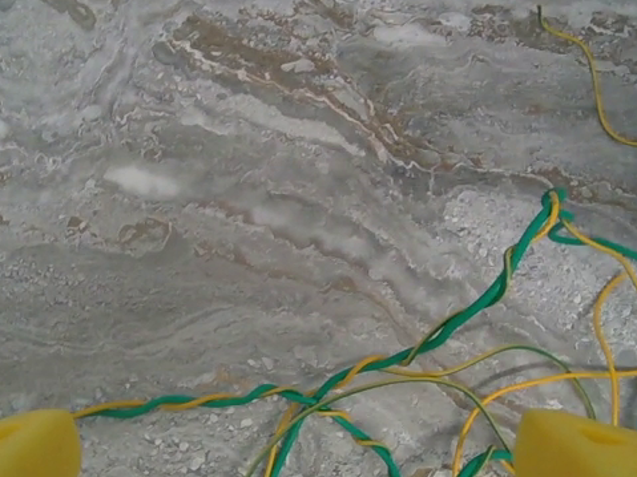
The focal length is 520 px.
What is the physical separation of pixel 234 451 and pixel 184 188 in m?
0.111

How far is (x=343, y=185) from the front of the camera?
0.786 feet

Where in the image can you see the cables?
[442,336]

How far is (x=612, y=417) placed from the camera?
0.217 meters

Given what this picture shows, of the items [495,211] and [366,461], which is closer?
[366,461]

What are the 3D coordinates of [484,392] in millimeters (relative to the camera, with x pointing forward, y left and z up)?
(214, -67, -62)

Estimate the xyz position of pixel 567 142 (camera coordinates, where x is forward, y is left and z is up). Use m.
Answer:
(0.266, -0.124, 0.048)

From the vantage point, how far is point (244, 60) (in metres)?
0.258

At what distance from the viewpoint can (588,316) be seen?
0.233 meters

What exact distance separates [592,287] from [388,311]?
95mm

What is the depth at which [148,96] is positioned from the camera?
24.3cm

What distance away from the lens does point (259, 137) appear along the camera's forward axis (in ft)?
0.797

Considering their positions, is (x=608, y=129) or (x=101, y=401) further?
(x=608, y=129)

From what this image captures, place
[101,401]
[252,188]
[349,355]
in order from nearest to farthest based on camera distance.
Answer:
[101,401] → [349,355] → [252,188]

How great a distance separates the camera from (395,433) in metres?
0.202

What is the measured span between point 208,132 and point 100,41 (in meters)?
0.074

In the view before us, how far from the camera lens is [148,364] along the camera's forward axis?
0.198 metres

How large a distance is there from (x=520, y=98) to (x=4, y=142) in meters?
0.249
